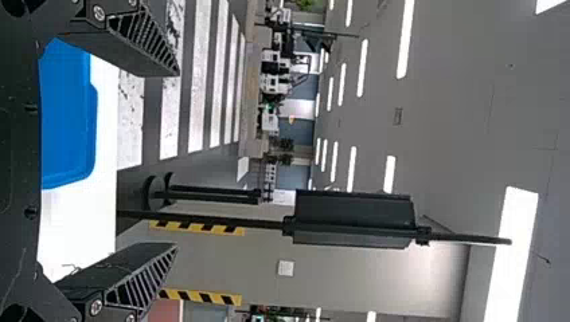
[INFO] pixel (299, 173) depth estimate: 11629mm
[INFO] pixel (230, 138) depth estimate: 5630mm
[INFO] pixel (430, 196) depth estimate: 3160mm
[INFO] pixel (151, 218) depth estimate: 1643mm
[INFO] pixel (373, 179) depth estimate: 5091mm
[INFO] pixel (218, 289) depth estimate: 2454mm
